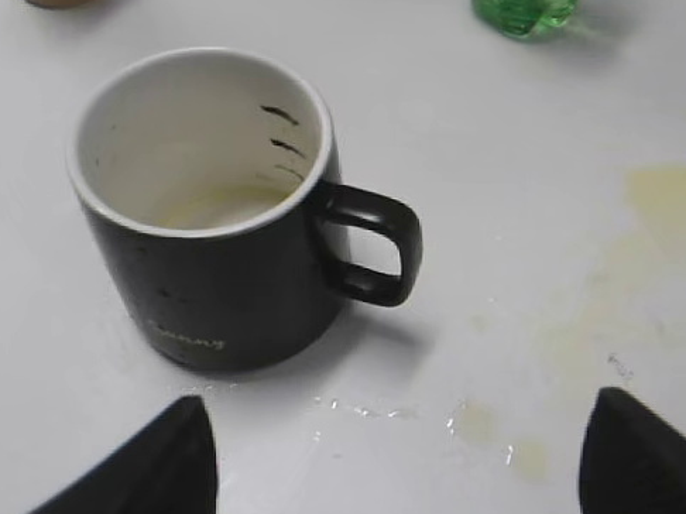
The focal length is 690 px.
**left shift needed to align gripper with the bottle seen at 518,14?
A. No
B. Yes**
A

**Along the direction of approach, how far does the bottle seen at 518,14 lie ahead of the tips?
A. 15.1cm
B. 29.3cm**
B

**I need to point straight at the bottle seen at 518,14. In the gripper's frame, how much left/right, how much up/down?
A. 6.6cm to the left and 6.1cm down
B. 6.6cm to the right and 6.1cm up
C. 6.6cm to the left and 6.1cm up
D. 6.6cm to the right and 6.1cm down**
B

